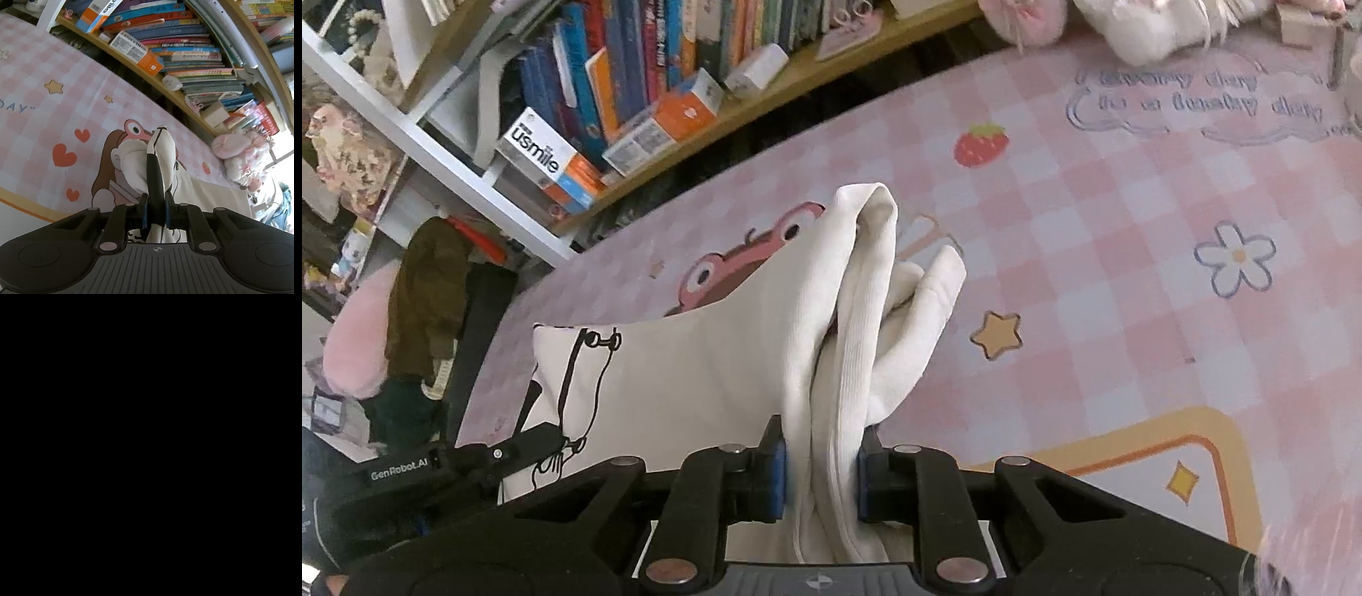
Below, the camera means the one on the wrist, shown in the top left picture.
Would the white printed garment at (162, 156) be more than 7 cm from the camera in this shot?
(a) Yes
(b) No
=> a
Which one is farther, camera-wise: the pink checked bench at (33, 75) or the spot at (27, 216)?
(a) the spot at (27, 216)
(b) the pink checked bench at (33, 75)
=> b
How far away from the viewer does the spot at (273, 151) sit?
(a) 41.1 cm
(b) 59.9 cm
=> b
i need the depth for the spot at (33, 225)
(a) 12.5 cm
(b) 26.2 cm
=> a
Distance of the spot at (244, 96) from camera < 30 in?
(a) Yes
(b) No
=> a
